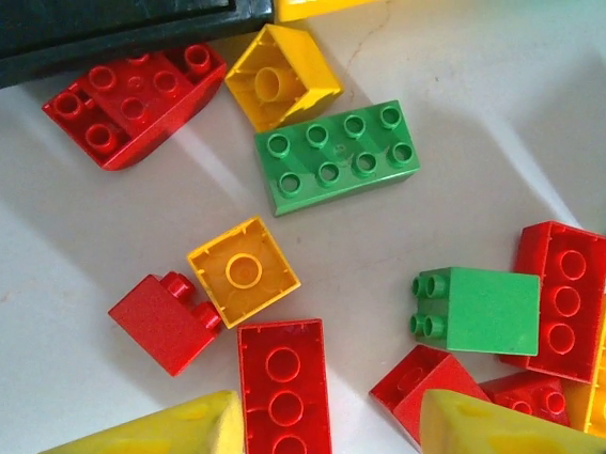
An arm moving in from the image's left side grabs the first object it reaches horizontally. Which is it, the yellow brick seen at (282, 82) or the red lego seen at (121, 111)? Answer in JSON. Answer: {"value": "the red lego"}
Suppose two grippers wait at opposite side edges of the image. Which one, right or left, has the shorter reach to the red lego seen at (121, 111)? Answer in JSON. Answer: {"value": "left"}
If you index the photo as a matrix with rows counted from the top, does the small green brick seen at (325, 159) sit in a later row than the yellow brick seen at (282, 82)? Answer in JSON. Answer: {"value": "yes"}
